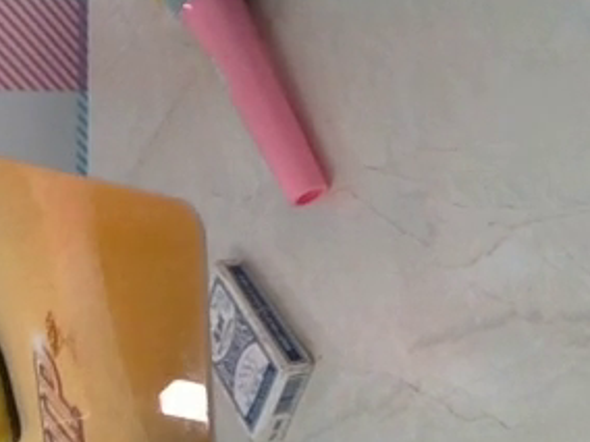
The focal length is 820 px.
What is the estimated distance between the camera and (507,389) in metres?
0.338

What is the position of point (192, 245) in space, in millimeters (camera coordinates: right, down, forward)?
(-10, 2, 76)

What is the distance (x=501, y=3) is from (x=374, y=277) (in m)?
0.139

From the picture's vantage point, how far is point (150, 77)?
595 mm

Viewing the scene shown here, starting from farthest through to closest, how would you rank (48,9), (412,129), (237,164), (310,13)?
(48,9)
(237,164)
(310,13)
(412,129)

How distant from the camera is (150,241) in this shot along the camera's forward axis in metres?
0.080

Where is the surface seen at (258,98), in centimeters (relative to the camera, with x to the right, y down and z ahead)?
(-2.0, -6.4, 43.0)

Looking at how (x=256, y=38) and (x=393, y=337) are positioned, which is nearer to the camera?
(x=393, y=337)

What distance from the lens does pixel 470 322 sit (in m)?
0.352

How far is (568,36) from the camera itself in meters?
0.306

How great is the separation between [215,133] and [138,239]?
444 mm

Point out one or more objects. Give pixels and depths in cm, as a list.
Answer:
- gold card (82, 366): 9.4 cm

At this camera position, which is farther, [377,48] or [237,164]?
[237,164]

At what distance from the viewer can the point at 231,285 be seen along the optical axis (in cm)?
47.9

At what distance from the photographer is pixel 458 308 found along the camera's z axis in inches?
14.07

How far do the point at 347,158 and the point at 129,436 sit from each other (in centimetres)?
33.1

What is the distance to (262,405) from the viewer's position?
45.7 cm

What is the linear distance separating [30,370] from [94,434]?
0.016m
